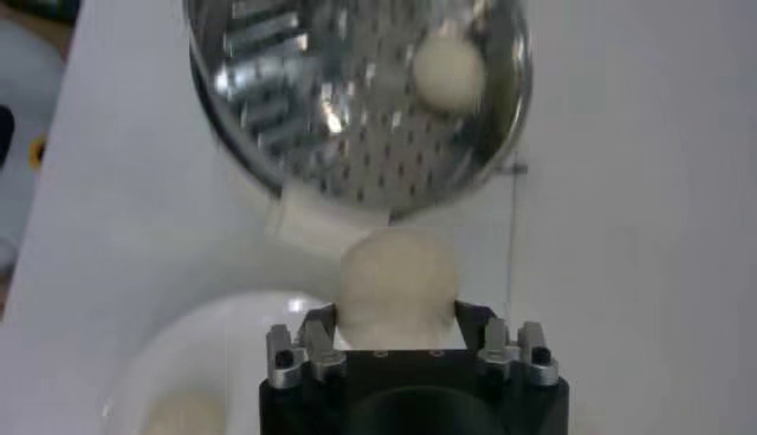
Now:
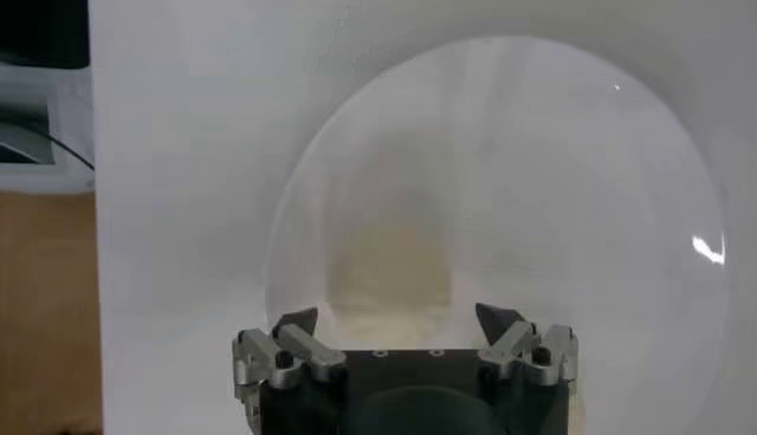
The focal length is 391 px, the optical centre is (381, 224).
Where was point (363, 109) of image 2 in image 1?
[184, 323]
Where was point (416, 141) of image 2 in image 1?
[217, 339]
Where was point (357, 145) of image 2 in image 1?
[178, 343]
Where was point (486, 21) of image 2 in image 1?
[273, 270]
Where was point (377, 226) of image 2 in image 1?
[185, 389]
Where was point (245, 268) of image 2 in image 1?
[90, 414]
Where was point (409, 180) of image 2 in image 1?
[210, 361]
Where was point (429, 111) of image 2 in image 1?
[227, 324]
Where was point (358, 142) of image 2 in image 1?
[179, 341]
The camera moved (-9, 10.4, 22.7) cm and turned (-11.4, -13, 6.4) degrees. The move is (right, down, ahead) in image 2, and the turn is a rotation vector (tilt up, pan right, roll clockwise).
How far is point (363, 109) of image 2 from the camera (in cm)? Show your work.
In image 1: (184, 323)
Lens distortion: small
With the camera's turn undone = (184, 323) rotated by (11.4, 13, -6.4) degrees = (296, 253)
Parallax in y = 253 - 109 = 144 px
Pixels from centre = 253 - 224 = 29 px
Depth = (focal length * move down - pixels from centre * move ahead) / parallax = (391 * 10.4 - 29 * 22.7) / 144 = (4066.4 - 658.3) / 144 = 3408.1 / 144 = 23.7 cm
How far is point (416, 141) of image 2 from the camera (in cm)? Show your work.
In image 1: (217, 339)
Lens distortion: small
With the camera's turn undone = (217, 339) rotated by (11.4, 13, -6.4) degrees = (326, 265)
Parallax in y = 265 - 141 = 124 px
Pixels from centre = 265 - 224 = 41 px
Depth = (focal length * move down - pixels from centre * move ahead) / parallax = (391 * 10.4 - 41 * 22.7) / 124 = (4066.4 - 930.7) / 124 = 3135.7 / 124 = 25.3 cm
